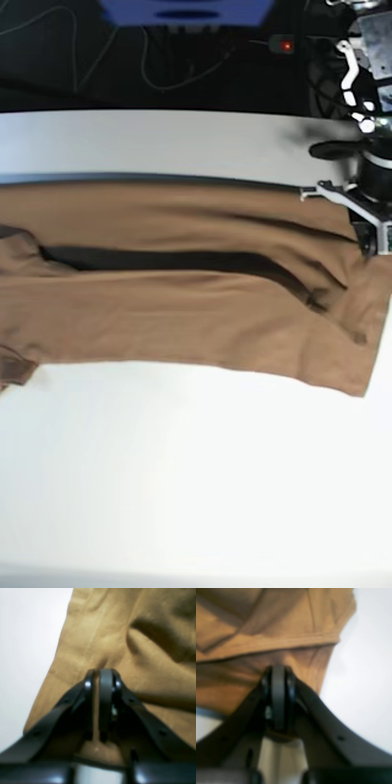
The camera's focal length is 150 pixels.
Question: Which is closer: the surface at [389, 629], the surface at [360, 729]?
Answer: The surface at [360, 729]

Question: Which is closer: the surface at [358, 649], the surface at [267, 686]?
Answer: The surface at [267, 686]

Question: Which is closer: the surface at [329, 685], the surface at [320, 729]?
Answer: The surface at [320, 729]

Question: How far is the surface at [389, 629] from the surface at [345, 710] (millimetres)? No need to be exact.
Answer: About 103 millimeters

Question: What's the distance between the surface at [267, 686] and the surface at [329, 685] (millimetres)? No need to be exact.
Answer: About 68 millimeters

